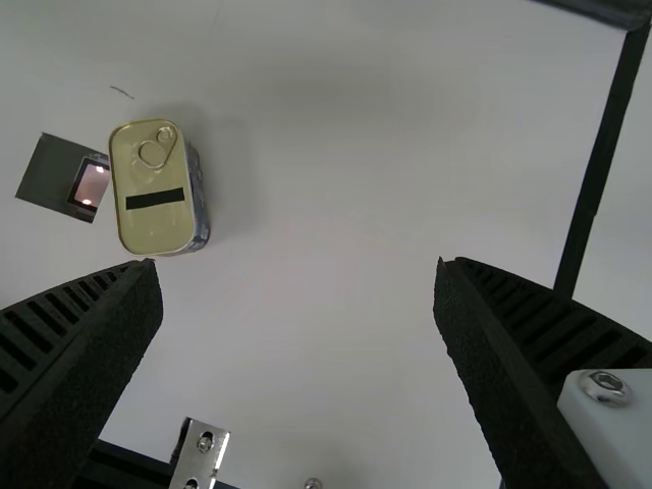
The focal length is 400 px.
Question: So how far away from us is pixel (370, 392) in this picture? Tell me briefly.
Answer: Roughly 32.3 cm from the viewpoint.

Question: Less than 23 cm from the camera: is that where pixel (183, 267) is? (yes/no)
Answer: no

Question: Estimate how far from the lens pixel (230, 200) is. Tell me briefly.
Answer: Its depth is about 33.4 cm.

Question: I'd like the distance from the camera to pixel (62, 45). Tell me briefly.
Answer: 34.2 cm from the camera.

